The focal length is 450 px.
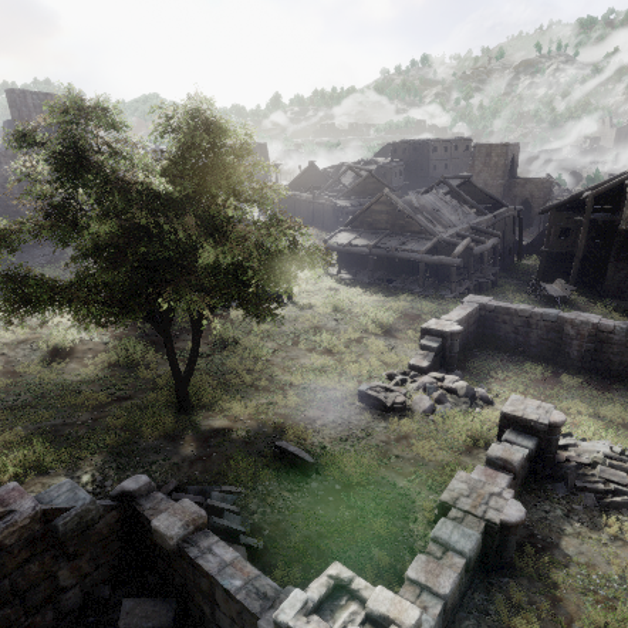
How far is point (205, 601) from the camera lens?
729 cm

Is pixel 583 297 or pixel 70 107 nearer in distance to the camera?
pixel 70 107

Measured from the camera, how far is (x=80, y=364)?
18446 mm

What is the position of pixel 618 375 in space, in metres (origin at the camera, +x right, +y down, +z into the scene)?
(13.81, 2.83, 20.58)

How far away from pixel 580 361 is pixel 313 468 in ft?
49.0

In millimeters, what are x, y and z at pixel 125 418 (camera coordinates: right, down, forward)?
(-6065, 3384, 14527)

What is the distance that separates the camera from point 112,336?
2037 centimetres

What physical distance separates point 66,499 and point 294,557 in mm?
5055

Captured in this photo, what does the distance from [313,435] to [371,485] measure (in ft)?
8.70

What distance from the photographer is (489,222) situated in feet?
127

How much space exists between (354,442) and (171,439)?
5.68m

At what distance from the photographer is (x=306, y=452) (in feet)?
44.4

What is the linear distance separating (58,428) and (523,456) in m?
13.6

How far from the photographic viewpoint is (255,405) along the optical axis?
1587 centimetres

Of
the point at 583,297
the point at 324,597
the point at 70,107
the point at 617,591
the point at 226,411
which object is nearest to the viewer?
the point at 324,597

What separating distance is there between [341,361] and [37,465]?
40.7ft

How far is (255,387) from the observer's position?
58.4 feet

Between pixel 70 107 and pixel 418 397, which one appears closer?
pixel 70 107

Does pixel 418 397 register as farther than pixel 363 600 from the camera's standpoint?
Yes

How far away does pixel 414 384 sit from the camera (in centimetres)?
1802

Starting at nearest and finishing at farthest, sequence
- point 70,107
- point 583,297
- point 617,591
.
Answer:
point 617,591, point 70,107, point 583,297

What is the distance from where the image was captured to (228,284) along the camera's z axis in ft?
46.8

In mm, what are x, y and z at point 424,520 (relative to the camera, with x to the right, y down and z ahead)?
(2772, 5223, 11313)
